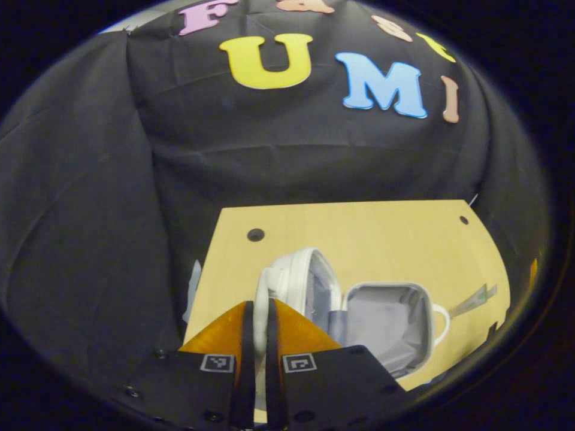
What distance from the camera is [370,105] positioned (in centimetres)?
67.5

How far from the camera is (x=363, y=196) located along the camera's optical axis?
1.033 metres

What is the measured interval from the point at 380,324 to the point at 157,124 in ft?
4.442

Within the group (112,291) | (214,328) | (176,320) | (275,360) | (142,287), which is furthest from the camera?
(176,320)

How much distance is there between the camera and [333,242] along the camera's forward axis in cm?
65.8

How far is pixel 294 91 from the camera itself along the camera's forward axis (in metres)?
0.663

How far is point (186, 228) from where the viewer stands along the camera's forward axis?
126.8 cm

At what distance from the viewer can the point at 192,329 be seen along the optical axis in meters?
0.391

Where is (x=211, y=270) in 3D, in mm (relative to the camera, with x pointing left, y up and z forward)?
(248, -210, 567)

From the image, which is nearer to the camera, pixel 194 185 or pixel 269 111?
pixel 269 111

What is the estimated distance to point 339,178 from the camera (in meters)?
0.963

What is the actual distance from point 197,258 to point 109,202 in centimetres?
99.0

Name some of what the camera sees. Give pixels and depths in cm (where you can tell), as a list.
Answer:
- small white hard-shell suitcase [387,322]: 39.6 cm
- pale wooden tabletop [387,240]: 65.0 cm
- lid [299,281]

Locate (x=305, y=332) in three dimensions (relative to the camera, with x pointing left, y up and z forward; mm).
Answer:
(-12, -73, 86)

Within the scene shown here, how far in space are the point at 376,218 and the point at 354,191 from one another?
31.6cm

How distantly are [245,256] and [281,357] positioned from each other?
57.9 centimetres

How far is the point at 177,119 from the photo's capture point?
731 millimetres

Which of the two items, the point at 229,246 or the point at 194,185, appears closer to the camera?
the point at 229,246
